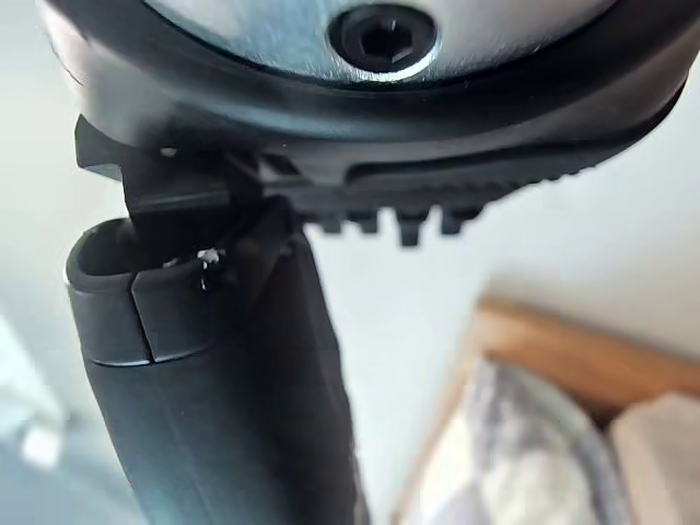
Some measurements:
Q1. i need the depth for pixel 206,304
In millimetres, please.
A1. 54 mm

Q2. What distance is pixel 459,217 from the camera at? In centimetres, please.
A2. 9.1 cm

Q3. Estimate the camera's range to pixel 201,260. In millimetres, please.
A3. 54 mm

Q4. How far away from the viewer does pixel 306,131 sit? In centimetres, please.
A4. 5.2 cm

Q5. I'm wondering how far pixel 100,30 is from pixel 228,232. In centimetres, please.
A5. 3.1 cm

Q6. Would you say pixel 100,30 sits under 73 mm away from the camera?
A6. Yes

